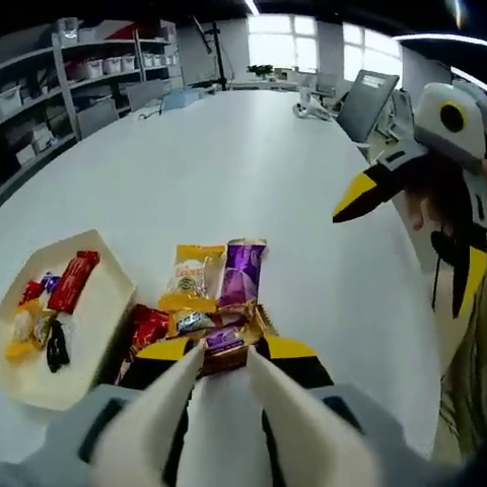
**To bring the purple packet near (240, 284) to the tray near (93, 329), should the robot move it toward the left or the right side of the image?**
left

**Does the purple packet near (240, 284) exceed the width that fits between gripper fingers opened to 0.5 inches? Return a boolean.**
true

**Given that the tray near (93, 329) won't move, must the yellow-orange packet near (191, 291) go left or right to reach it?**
left

